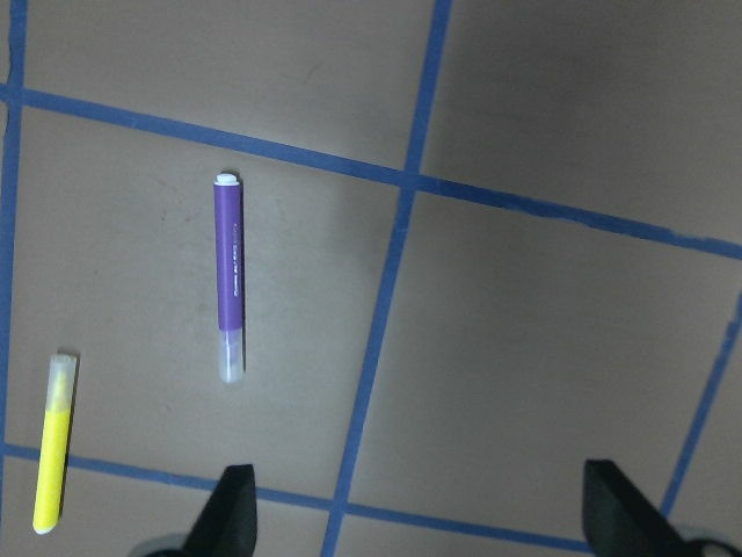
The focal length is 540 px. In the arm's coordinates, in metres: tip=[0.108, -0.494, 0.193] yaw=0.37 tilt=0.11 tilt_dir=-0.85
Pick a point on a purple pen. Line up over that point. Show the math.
Purple pen: at (227, 190)
Spot straight below the gripper: (383, 302)
Gap right in the picture ≈ -0.094 m
Gap up in the picture ≈ 0.076 m
Picture right, in the arm's axes = (cos(yaw), sin(yaw)) = (cos(0.37), sin(0.37)) = (0.932, 0.362)
Picture up, in the arm's axes = (-sin(yaw), cos(yaw)) = (-0.362, 0.932)
Move = gap right * picture right + gap up * picture up = -0.094 * (0.932, 0.362) + 0.076 * (-0.362, 0.932) = (-0.115, 0.037) m
New position = tip + move = (0.108, -0.494) + (-0.115, 0.037) = (-0.007, -0.457) m
Distance to move = sqrt((-0.115)^2 + 0.037^2) = 0.121 m
Already lined up (within 0.02 m)? 0.121 >= 0.02, so no
